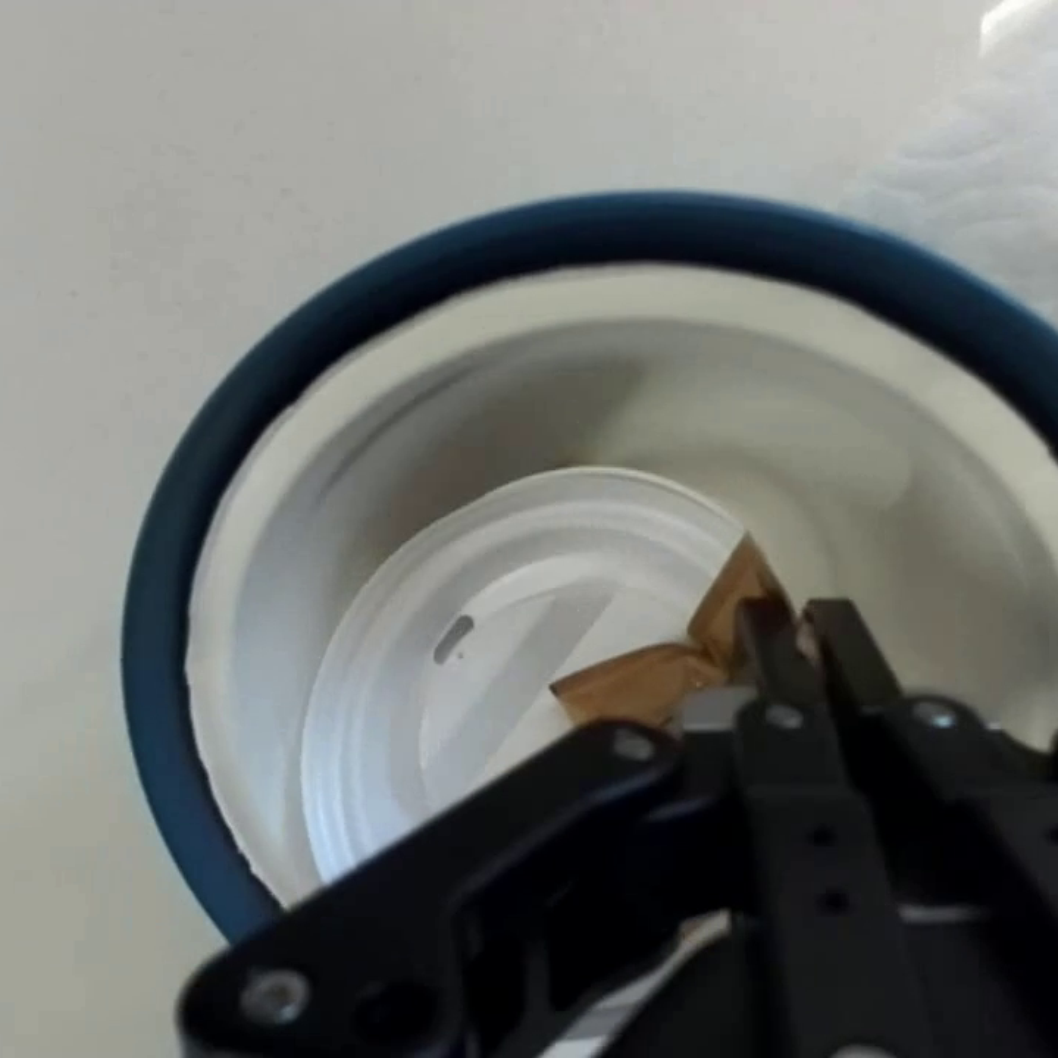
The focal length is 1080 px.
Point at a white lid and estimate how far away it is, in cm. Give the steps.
Position in the image: (553, 578)
Edge pixels: (303, 752), (704, 497)
Size in pixels = sqrt((704 - 303)^2 + (752 - 497)^2) = 475 px
Physical size: about 8.3 cm
Distance from the camera = focal length * physical size / size in pixels = 1080 * 8.3 / 475 = 18.9 cm
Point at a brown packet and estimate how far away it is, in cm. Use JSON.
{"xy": [632, 688], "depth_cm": 18.7}
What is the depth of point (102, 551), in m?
0.24
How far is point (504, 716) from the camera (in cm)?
19.7
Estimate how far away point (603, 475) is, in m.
0.18
